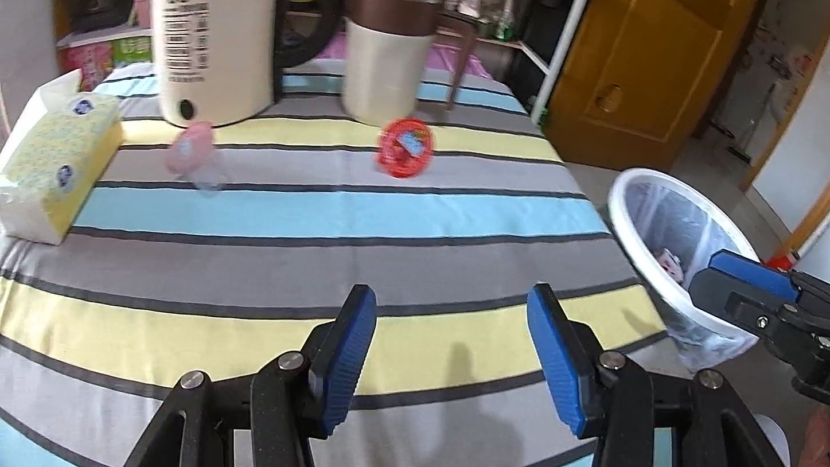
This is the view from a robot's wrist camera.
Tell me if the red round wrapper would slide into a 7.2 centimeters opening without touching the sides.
Yes
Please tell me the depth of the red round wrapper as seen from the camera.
Approximately 27.2 centimeters
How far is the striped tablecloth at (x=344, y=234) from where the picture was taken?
Approximately 22.3 centimeters
